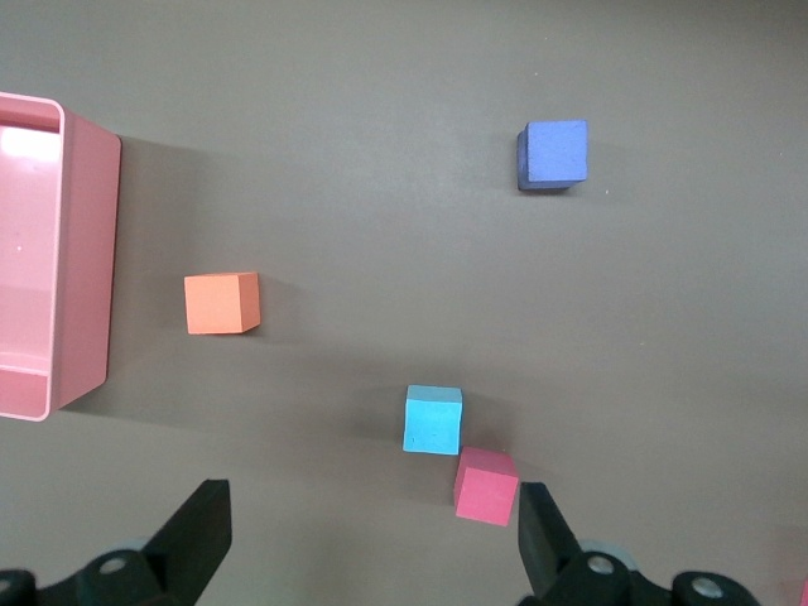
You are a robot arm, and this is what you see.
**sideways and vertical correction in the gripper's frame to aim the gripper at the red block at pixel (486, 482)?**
right: 3.7 inches, down: 6.3 inches

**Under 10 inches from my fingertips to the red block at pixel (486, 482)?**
no

